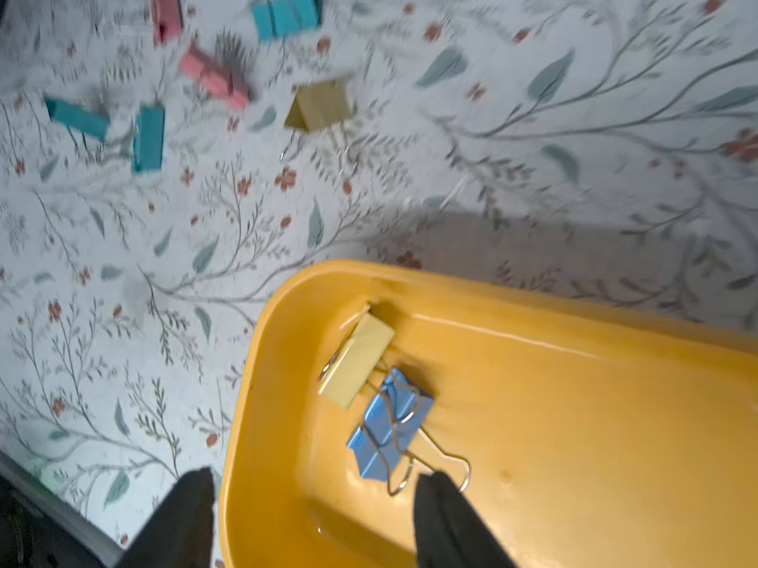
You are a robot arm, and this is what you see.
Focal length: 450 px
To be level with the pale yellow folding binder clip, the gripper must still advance 13.3 centimetres.
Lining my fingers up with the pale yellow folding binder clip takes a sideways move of 1.9 centimetres to the right.
